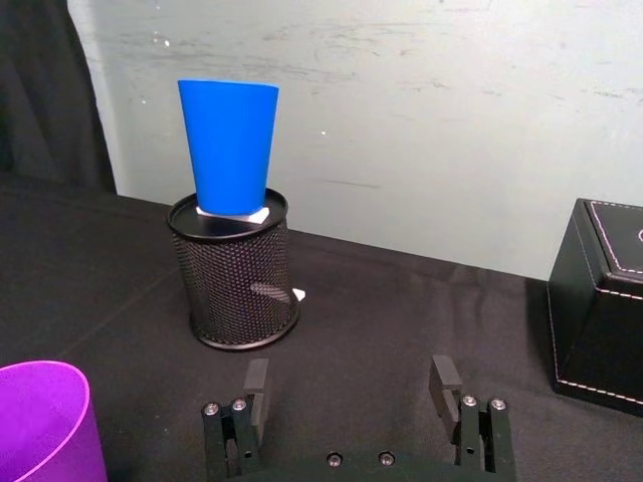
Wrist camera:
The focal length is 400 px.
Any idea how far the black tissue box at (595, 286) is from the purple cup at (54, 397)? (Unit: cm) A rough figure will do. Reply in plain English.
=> A string stretched from the black tissue box at (595, 286) to the purple cup at (54, 397) would measure 29 cm.
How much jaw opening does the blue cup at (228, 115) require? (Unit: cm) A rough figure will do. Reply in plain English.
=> The blue cup at (228, 115) is roughly 5 cm across.
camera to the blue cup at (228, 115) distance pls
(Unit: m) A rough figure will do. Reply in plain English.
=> The blue cup at (228, 115) has a depth from the camera of 0.23 m.
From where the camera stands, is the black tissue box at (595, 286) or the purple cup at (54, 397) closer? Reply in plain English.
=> Looking at the black tissue box at (595, 286) and the purple cup at (54, 397), what sits nearer the lens is the purple cup.
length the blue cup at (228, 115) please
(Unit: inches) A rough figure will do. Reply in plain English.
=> Along its longest axis, the blue cup at (228, 115) measures 3 in.
